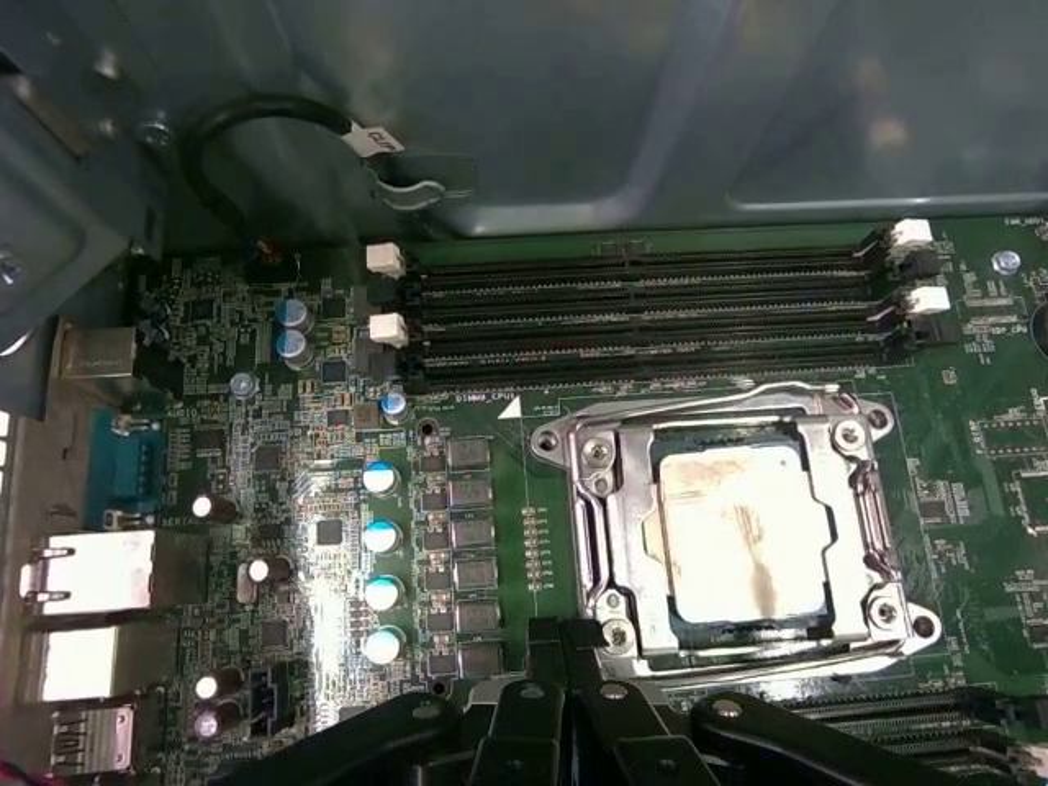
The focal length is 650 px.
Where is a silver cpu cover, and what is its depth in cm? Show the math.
Pixel: (737, 555)
Edges: (576, 555), (887, 520)
Apparent size = sqrt((887 - 576)^2 + (555 - 520)^2) = 313 px
Actual size ≈ 8.3 cm
Depth = focal length * actual size / apparent size = 650 * 8.3 / 313 = 17.2 cm
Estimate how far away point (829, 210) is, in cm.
19.4
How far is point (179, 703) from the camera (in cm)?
15.6
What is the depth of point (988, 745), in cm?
15.6
